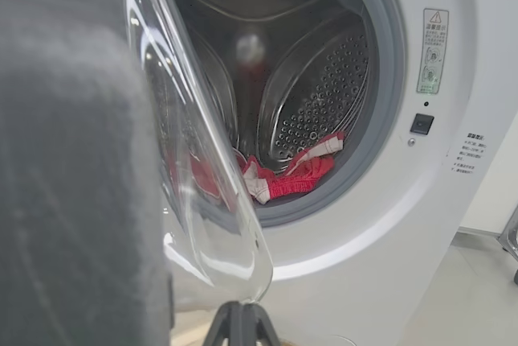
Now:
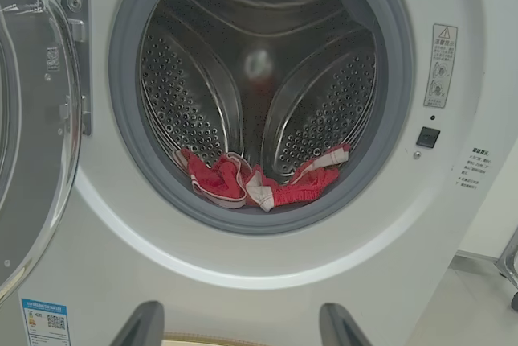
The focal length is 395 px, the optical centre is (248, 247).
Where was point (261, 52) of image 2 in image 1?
[252, 37]
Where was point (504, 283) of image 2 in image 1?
[507, 258]
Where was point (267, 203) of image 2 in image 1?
[263, 196]
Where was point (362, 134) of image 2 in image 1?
[356, 121]
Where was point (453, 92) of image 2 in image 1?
[446, 78]
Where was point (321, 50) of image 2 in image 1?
[313, 32]
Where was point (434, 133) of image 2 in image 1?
[428, 119]
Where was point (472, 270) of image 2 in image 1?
[475, 246]
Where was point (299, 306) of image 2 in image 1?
[299, 295]
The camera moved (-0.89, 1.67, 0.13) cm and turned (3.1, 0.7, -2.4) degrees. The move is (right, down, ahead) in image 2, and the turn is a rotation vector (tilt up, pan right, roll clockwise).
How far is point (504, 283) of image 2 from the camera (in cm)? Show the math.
In image 1: (507, 258)
Lens distortion: small
With the camera's turn undone = (507, 258) rotated by (-3.1, -0.7, 2.4) degrees = (500, 290)
Disparity in y = 290 - 283 = 7 px, too small to triangulate
Estimated depth ≈ 108.5 cm
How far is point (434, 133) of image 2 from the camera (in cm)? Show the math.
In image 1: (428, 119)
Lens distortion: small
With the camera's turn undone = (428, 119) rotated by (-3.1, -0.7, 2.4) degrees = (424, 150)
Disparity in y = 150 - 133 = 17 px
Pixels from centre = 150 - 247 = -97 px
Depth = (focal length * move down - pixels from centre * move ahead) / disparity = (395 * 1.67 - (-97) * 0.13) / 17 = (659.65 - (-12.61)) / 17 = 672.26 / 17 = 39.5 cm
